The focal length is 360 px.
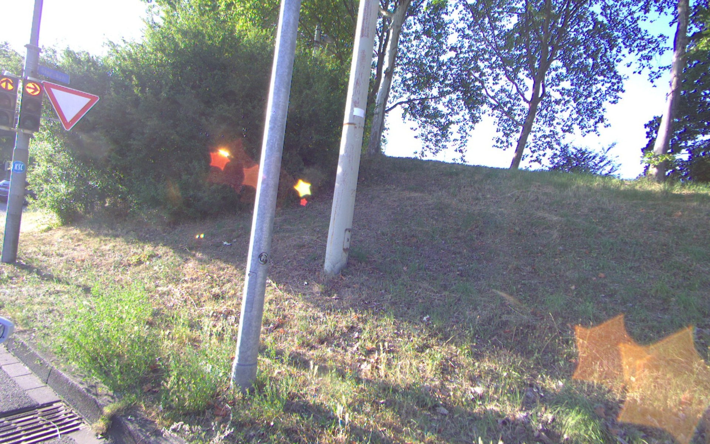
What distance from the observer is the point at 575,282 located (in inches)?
212

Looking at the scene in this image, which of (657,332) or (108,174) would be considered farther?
(108,174)

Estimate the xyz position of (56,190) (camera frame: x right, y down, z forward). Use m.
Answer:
(-8.19, -1.08, 9.93)

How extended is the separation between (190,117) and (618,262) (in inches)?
359

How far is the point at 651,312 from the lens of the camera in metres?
4.48

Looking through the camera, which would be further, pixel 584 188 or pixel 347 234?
pixel 584 188

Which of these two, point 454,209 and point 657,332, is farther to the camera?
point 454,209

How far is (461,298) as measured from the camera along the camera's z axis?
4.95 m

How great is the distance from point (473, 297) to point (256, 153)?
22.4ft

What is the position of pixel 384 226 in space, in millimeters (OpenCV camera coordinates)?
(601, -108, 7896)

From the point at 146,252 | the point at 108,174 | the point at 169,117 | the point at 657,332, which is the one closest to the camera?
the point at 657,332

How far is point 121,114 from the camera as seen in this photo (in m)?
8.84

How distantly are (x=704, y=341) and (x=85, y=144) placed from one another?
12.7m

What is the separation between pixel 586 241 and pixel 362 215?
4.58 meters

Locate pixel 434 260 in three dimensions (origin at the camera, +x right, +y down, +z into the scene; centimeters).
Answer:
(132, 47, 621)

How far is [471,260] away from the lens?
6250 millimetres

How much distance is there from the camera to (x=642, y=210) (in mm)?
8081

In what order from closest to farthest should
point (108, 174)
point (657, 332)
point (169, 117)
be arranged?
point (657, 332)
point (169, 117)
point (108, 174)

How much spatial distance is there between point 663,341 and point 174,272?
269 inches

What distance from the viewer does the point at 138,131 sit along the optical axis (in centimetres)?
883

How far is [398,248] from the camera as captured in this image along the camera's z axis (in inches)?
258

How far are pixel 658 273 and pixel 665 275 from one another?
131 mm

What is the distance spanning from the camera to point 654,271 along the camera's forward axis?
225 inches
